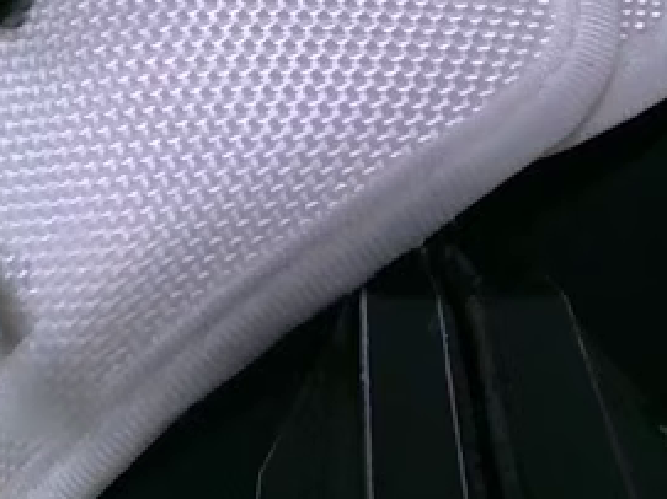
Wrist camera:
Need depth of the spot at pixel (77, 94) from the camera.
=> 9.1 centimeters.
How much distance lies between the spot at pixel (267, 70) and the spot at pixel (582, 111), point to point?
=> 2.9 centimeters.
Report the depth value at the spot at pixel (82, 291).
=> 8.9 centimeters.
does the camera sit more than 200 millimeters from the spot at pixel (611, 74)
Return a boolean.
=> False
